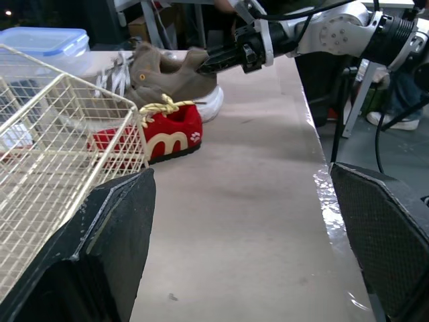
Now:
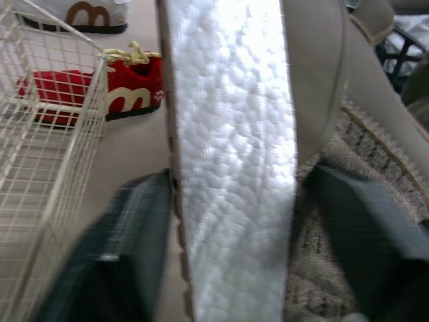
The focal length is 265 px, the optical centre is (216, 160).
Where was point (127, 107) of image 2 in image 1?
[168, 150]
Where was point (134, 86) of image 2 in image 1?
[171, 131]
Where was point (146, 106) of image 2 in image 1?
[185, 147]
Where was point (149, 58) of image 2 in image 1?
[179, 106]
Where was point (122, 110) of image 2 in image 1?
[164, 153]
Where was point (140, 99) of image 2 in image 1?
[178, 142]
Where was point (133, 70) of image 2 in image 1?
[170, 118]
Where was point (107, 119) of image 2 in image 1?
[152, 162]
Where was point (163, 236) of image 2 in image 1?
on the gripper
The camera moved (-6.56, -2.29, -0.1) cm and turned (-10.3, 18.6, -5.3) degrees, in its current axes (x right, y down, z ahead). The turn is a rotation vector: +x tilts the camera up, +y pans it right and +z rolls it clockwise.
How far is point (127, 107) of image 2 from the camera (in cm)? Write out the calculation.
Same point in image 1: (168, 150)
Lens distortion: small
Corrected for the turn = (168, 150) rotated by (10.3, -18.6, 5.3) degrees = (71, 87)
Parallax in x = 71 - 127 = -56 px
Pixels from centre = 71 - 216 = -145 px
Depth = (focal length * move right - pixels from centre * move ahead) / parallax = (265 * (-6.56) - (-145) * (-0.1)) / (-56) = (-1738.4 - 14.5) / (-56) = -1752.9 / (-56) = 31.3 cm
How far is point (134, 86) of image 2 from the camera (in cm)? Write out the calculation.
Same point in image 1: (171, 131)
Lens distortion: small
Corrected for the turn = (171, 131) rotated by (10.3, -18.6, 5.3) degrees = (75, 65)
Parallax in x = 75 - 134 = -59 px
Pixels from centre = 75 - 216 = -141 px
Depth = (focal length * move right - pixels from centre * move ahead) / parallax = (265 * (-6.56) - (-141) * (-0.1)) / (-59) = (-1738.4 - 14.1) / (-59) = -1752.5 / (-59) = 29.7 cm
